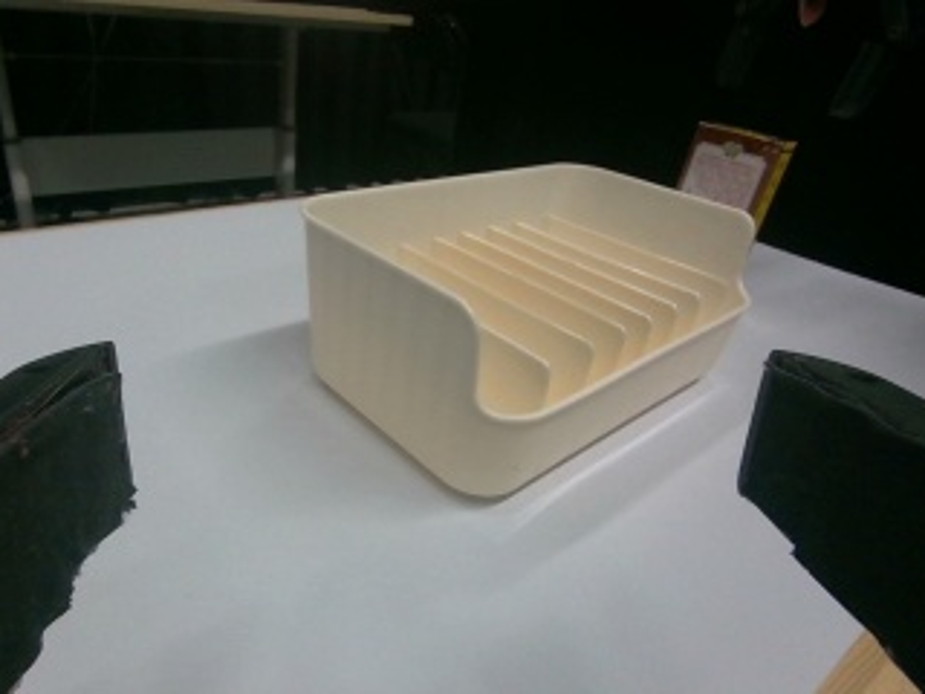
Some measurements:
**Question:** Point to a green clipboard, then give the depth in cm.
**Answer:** No green clipboard in this image.

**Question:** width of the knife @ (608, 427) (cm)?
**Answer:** No knife in this image.

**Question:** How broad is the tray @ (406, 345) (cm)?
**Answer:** 22.2

